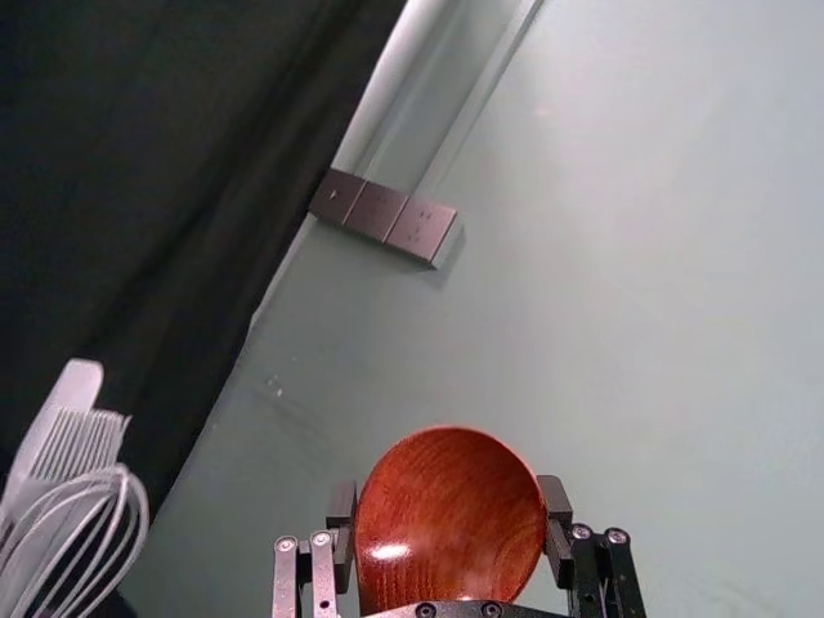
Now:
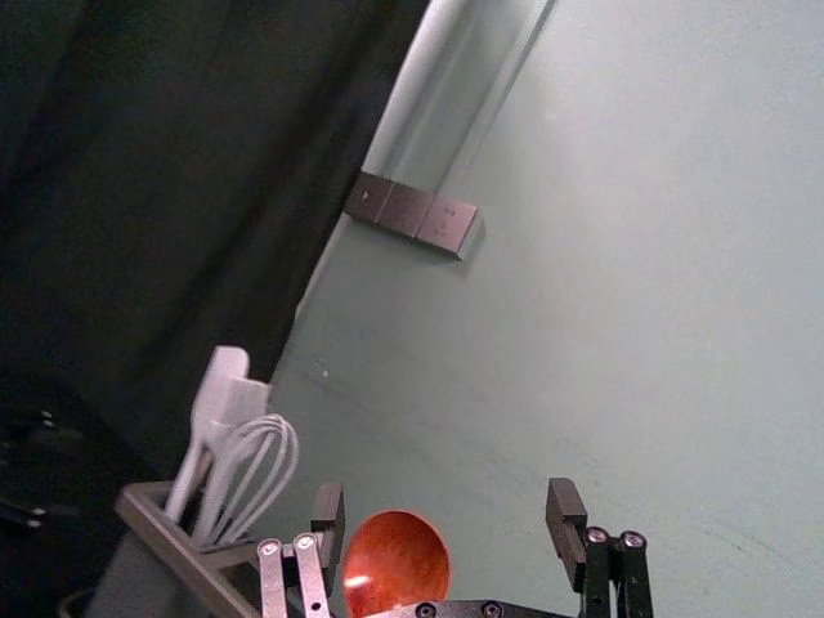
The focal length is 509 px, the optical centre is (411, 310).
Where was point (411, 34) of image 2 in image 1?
[391, 21]
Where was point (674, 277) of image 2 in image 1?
[676, 295]
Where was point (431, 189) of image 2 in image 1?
[406, 190]
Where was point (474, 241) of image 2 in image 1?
[451, 248]
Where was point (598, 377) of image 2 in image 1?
[587, 408]
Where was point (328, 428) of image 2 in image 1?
[279, 455]
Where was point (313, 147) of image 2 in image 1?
[276, 138]
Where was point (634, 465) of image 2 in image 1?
[627, 513]
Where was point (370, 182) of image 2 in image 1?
[339, 179]
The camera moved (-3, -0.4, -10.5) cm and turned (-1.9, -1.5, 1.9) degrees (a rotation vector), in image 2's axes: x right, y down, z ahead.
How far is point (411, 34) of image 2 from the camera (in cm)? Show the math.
In image 1: (391, 21)
Lens distortion: small
Corrected for the turn = (391, 21) rotated by (1.9, 1.5, -1.9) degrees = (394, -1)
Parallax in y = -1 − 34 = -35 px
Pixels from centre = -1 − 310 = -311 px
Depth = (focal length × move down − pixels from centre × move ahead) / parallax = (509 × (-0.4) − (-311) × (-10.5)) / (-35) = (-203.6 − 3265.5) / (-35) = -3469.1 / (-35) = 99.1 cm
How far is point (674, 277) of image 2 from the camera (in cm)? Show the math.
In image 1: (676, 295)
Lens distortion: small
Corrected for the turn = (676, 295) rotated by (1.9, 1.5, -1.9) degrees = (693, 269)
Parallax in x = 693 − 674 = 19 px
Pixels from centre = 693 − 411 = 282 px
Depth = (focal length × move right − pixels from centre × move ahead) / parallax = (509 × (-3) − 282 × (-10.5)) / 19 = (-1527 − (-2961)) / 19 = 1434 / 19 = 75.5 cm
